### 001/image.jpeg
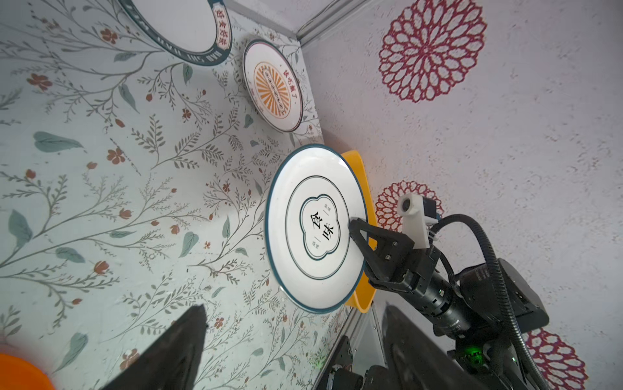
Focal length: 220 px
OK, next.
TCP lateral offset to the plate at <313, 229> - Right 27 mm
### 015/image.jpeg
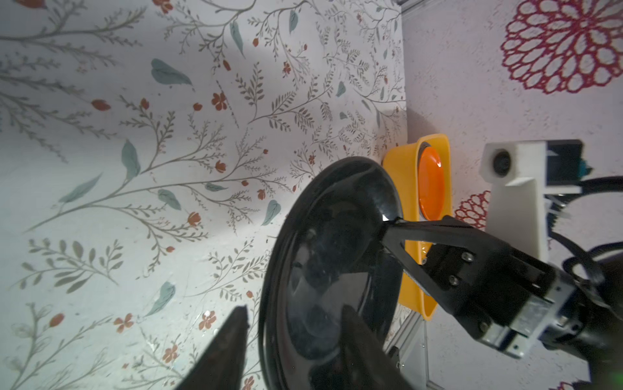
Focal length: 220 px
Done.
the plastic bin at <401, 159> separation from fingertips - 398 mm
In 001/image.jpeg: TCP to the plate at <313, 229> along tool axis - 152 mm
